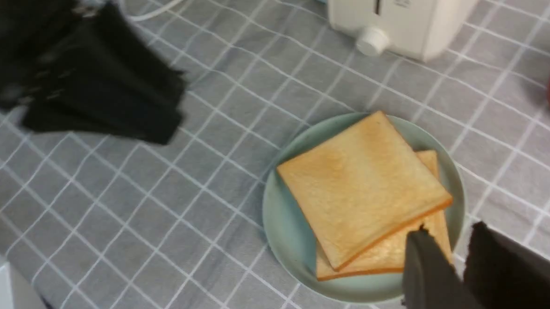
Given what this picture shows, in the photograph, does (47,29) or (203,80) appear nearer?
(47,29)

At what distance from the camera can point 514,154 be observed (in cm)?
40.0

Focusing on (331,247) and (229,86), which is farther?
(229,86)

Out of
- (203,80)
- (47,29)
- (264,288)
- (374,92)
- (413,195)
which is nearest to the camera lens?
(47,29)

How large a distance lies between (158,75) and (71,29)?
0.214 ft

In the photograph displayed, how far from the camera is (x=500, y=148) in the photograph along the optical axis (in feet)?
1.328

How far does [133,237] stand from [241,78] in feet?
0.717

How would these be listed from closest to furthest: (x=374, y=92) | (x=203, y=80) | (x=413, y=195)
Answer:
(x=413, y=195)
(x=374, y=92)
(x=203, y=80)

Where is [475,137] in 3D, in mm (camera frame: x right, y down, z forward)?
(198, -17, 415)

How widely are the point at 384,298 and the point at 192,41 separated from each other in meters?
0.384

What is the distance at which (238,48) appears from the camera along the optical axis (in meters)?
0.526

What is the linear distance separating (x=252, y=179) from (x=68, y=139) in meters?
0.249

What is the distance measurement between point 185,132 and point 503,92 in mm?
344

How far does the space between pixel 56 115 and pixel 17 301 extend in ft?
1.074

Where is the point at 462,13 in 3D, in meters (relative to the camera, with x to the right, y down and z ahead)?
(0.182, -0.137, 0.411)

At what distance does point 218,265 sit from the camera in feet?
1.401

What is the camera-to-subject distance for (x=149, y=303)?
1.405ft

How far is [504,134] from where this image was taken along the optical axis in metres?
0.408

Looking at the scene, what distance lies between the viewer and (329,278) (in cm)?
38.1

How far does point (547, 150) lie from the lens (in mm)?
396

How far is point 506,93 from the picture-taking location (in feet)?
1.390

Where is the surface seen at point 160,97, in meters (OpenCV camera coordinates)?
(-0.070, -0.035, 0.262)

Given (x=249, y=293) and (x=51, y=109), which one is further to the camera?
(x=249, y=293)
